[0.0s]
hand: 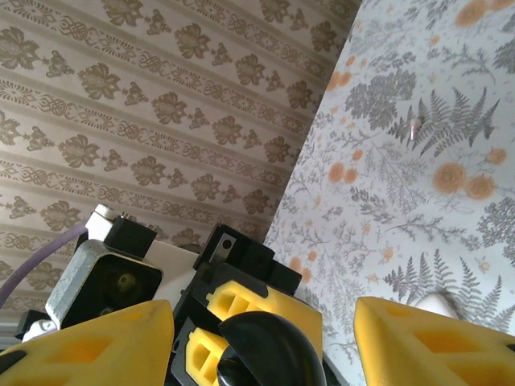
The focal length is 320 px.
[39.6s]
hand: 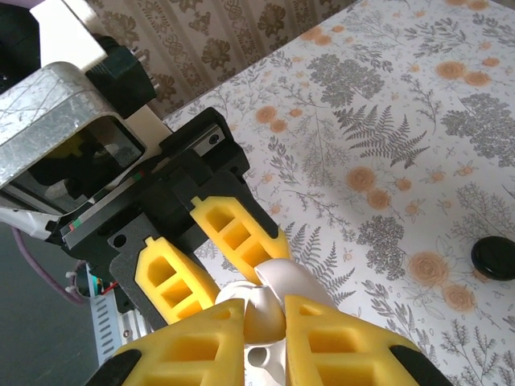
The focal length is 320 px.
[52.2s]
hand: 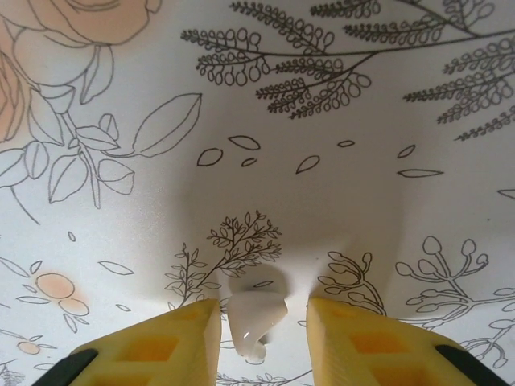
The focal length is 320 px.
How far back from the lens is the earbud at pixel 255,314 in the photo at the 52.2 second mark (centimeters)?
roughly 8.7 cm
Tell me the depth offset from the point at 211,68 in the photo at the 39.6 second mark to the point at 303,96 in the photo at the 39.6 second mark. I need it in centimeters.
roughly -13.8 cm
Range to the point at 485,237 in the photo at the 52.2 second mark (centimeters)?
roughly 7.3 cm
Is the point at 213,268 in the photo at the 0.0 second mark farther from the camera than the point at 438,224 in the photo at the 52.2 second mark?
yep
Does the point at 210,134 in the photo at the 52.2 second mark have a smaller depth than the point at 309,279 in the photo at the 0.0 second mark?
yep
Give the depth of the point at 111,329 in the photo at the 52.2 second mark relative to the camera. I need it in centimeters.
roughly 10.6 cm
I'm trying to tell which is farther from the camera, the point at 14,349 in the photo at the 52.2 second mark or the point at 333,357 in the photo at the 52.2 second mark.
the point at 14,349 in the photo at the 52.2 second mark
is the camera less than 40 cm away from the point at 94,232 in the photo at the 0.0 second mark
yep
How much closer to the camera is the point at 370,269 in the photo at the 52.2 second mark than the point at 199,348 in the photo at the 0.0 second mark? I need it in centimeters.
7.5 cm
